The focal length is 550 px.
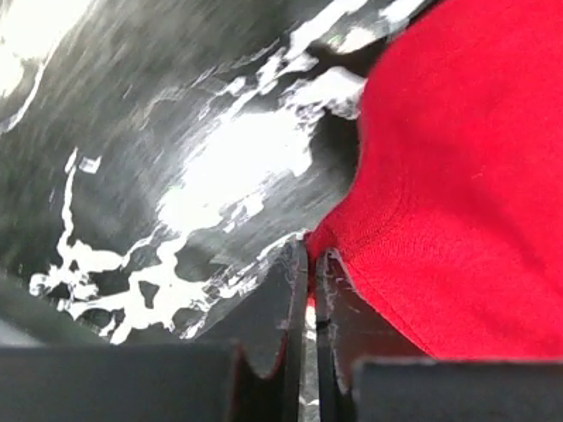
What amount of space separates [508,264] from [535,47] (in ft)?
0.287

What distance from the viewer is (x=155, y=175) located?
0.216 meters

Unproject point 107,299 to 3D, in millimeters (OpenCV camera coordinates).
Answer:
(-74, 38, 244)

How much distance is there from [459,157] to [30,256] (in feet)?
0.580

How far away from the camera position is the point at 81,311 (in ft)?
0.809

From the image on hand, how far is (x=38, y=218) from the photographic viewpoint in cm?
22.4

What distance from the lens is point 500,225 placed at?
0.709 ft

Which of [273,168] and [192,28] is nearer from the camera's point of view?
[192,28]

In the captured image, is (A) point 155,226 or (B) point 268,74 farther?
(A) point 155,226

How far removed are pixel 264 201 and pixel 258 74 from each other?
2.04 inches

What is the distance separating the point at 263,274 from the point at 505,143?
11.4 cm

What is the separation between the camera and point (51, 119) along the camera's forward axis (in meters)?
0.204

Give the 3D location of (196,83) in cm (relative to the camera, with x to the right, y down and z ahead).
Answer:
(-3.0, -4.6, 19.9)

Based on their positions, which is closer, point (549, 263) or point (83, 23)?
point (83, 23)

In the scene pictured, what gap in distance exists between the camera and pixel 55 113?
0.203 m

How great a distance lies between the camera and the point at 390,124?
0.195m

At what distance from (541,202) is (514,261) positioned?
0.088 ft

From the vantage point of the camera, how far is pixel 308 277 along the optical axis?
0.118 meters

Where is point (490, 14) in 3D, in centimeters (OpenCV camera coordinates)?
(7.3, -6.9, 18.5)

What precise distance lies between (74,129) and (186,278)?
7.7 centimetres

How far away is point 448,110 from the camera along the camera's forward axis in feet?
0.656
